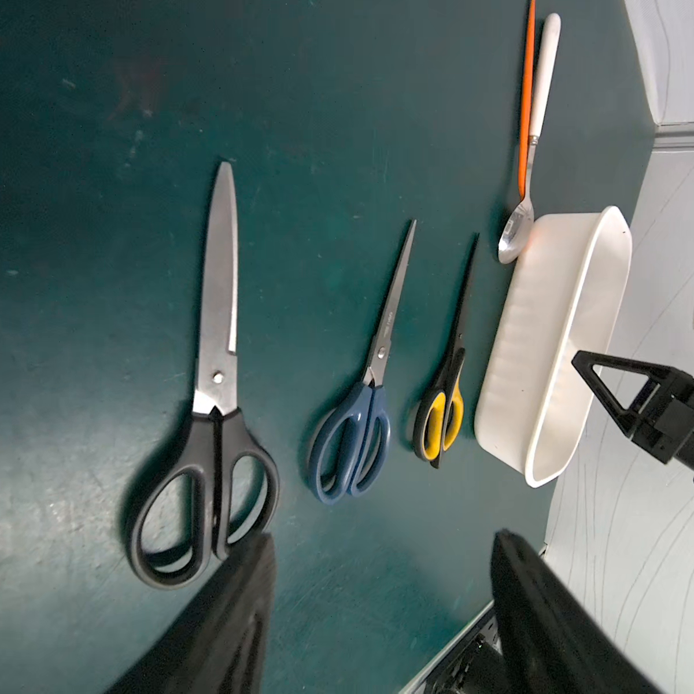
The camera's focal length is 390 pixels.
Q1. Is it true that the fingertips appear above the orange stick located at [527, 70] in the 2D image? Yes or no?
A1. no

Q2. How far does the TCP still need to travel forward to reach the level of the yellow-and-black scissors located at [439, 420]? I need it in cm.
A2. 18.0 centimeters

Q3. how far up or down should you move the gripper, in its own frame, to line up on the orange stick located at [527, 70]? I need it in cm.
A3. up: 12.3 centimeters

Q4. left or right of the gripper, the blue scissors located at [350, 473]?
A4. left

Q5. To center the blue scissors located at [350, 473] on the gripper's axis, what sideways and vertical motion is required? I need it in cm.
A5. left: 2.1 centimeters, down: 8.6 centimeters

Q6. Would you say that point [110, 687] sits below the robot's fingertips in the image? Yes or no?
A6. yes

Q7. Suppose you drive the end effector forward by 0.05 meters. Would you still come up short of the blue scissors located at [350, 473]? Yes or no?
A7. yes

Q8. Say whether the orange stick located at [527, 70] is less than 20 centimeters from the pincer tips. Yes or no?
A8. no

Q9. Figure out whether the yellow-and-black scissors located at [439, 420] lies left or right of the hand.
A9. right

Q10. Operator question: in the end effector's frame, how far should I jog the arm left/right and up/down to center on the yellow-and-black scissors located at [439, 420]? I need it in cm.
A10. right: 4.2 centimeters, down: 10.3 centimeters

